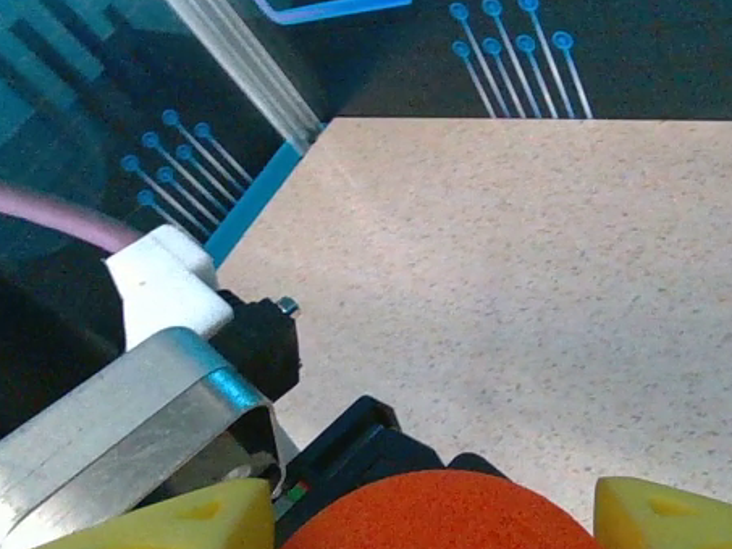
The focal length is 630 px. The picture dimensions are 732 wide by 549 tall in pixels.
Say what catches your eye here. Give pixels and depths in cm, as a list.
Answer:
- cap (440, 528): 7.6 cm

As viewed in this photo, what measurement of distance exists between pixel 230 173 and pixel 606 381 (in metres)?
0.590

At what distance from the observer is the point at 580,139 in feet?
1.839

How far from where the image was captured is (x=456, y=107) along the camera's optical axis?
2.210 ft

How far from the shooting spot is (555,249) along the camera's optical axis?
50.1 cm

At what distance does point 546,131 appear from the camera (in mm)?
594

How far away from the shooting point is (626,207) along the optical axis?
0.486 metres

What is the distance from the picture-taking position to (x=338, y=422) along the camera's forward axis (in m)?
0.174

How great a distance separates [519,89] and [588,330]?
0.269 m

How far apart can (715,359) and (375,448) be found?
0.303m

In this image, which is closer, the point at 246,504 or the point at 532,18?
the point at 246,504

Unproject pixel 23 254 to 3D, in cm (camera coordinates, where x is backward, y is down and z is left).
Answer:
(-69.4, -2.1, 35.8)

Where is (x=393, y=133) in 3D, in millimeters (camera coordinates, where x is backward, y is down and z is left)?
(-739, -165, -33)

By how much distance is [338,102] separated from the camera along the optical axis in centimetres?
81.1

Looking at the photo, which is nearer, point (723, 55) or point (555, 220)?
point (723, 55)

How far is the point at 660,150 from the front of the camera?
0.502 m

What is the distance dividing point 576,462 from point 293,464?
0.276 meters
